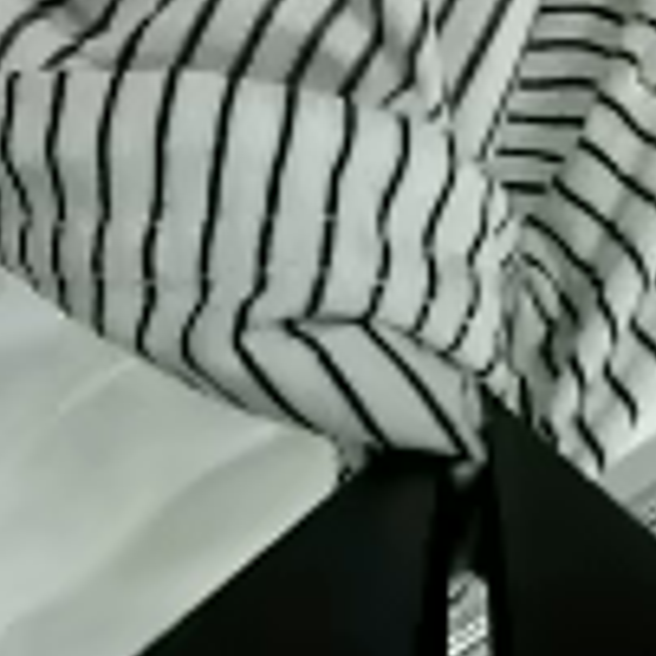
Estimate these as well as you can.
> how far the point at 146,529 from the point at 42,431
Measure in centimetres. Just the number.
3.1
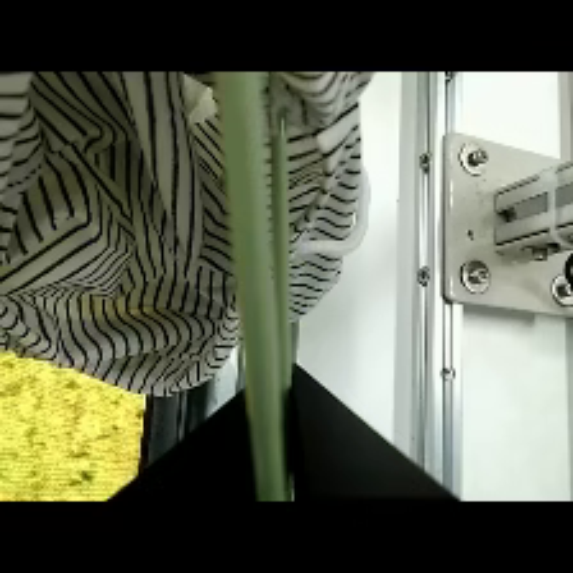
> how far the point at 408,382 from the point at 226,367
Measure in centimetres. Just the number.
10.5
